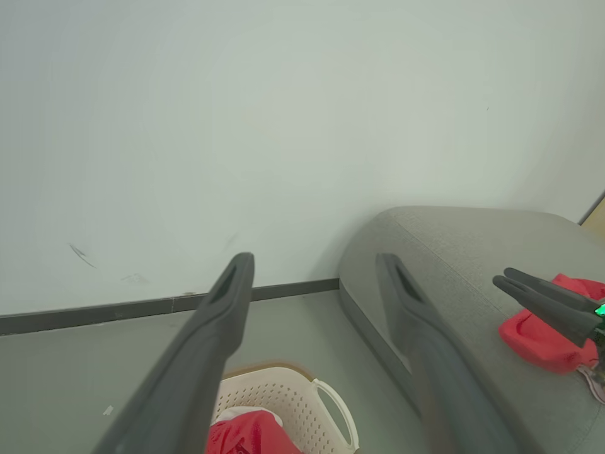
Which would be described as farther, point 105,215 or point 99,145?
point 105,215

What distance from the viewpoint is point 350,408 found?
2.016 ft

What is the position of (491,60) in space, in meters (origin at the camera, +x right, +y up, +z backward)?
(0.415, 0.367, -0.637)

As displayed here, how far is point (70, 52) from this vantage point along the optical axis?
0.365m

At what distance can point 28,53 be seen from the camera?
35.0cm

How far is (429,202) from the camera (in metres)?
0.868

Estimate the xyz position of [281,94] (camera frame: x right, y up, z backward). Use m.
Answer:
(-0.035, 0.217, -0.503)

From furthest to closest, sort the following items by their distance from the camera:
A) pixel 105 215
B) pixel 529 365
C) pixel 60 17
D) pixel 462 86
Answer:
1. pixel 462 86
2. pixel 105 215
3. pixel 529 365
4. pixel 60 17

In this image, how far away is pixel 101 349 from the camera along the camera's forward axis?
0.545 metres

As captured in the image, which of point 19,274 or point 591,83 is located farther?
point 591,83

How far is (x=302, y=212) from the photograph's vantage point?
2.269 feet

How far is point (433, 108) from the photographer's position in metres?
0.657

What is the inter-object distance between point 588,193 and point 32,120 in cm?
203.0

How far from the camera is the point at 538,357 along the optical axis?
0.408 metres

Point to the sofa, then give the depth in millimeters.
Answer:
(453,252), 578 millimeters

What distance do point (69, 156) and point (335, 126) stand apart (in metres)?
0.426

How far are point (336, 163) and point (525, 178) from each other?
32.15 inches

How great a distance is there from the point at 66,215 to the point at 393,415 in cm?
69.8
